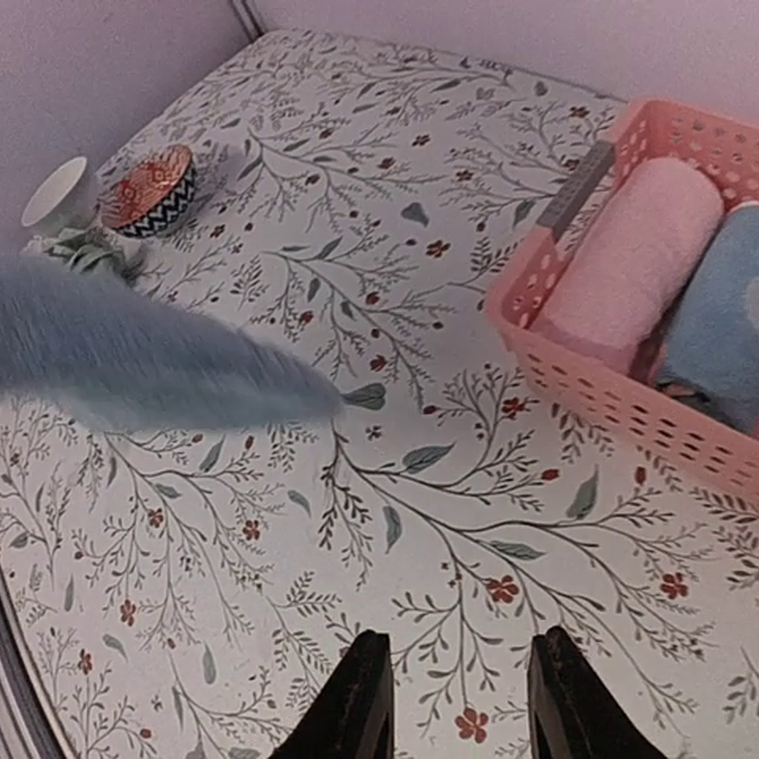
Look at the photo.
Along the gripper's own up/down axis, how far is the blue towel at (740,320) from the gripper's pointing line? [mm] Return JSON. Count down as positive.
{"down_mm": -8}
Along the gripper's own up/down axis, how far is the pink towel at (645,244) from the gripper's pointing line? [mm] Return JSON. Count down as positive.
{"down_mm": -35}
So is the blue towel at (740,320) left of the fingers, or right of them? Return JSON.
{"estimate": "right"}
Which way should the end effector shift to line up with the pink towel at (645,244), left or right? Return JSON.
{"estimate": "right"}
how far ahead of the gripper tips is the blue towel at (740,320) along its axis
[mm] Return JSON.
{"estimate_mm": 174}
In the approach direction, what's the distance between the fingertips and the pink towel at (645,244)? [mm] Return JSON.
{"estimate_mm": 220}
